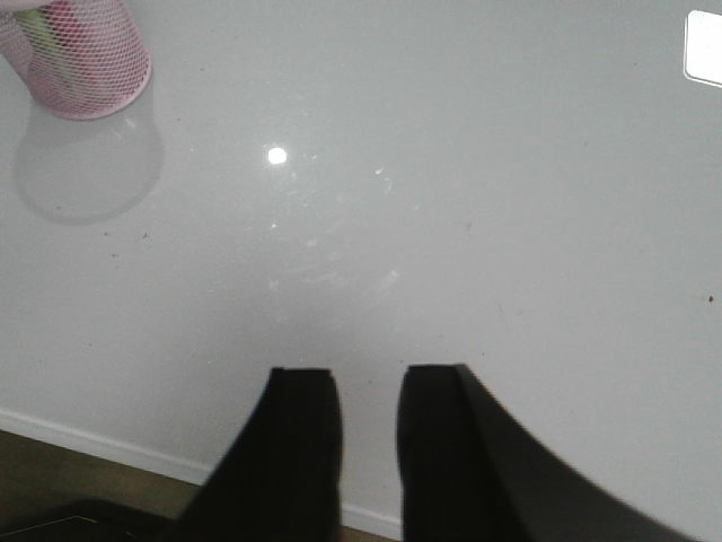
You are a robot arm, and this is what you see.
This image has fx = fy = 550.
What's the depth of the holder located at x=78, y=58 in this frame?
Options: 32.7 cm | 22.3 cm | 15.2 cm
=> 32.7 cm
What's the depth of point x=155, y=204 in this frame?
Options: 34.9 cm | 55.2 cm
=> 34.9 cm
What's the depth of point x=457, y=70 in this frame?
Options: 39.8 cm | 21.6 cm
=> 39.8 cm
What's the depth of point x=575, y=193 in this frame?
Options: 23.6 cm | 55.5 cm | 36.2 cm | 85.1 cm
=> 36.2 cm
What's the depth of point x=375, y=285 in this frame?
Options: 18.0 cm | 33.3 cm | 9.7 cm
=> 33.3 cm
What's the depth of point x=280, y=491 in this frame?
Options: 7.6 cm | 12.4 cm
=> 7.6 cm
